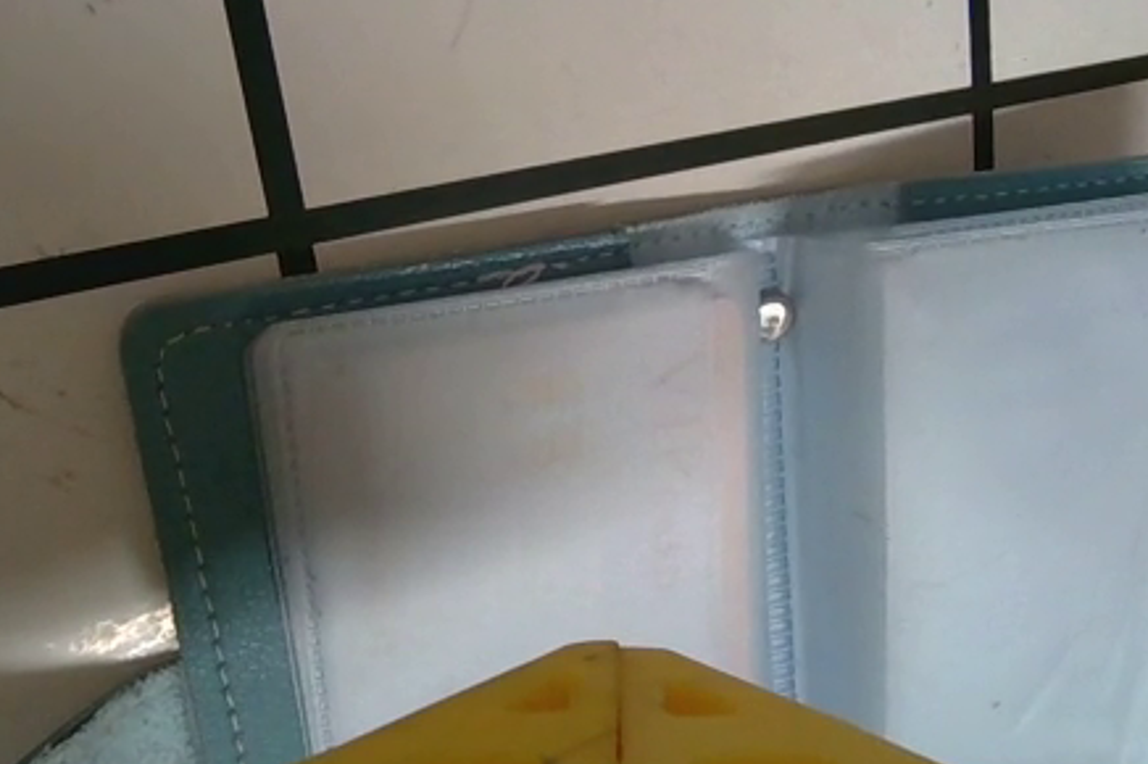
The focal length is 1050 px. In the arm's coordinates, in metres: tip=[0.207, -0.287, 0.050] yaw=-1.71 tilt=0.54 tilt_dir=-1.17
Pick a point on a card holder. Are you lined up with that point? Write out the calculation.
Card holder: pixel (530, 501)
Where the gripper would land: (490, 565)
Error right in the image ≈ 0.005 m
Error up in the image ≈ 0.008 m
Image right, in the arm's axes = (cos(yaw), sin(yaw)) = (cos(-1.71), sin(-1.71)) = (-0.139, -0.990)
Image up, in the arm's axes = (-sin(yaw), cos(yaw)) = (0.990, -0.139)
Move = error right · image right + error up · image up = 0.005 · (-0.139, -0.990) + 0.008 · (0.990, -0.139) = (0.007, -0.006) m
New position = tip + move = (0.207, -0.287) + (0.007, -0.006) = (0.214, -0.293) m
Distance to move = √(0.007² + (-0.006)²) = 0.009 m
Lined up (within 0.02 m)? 0.009 < 0.02, so yes
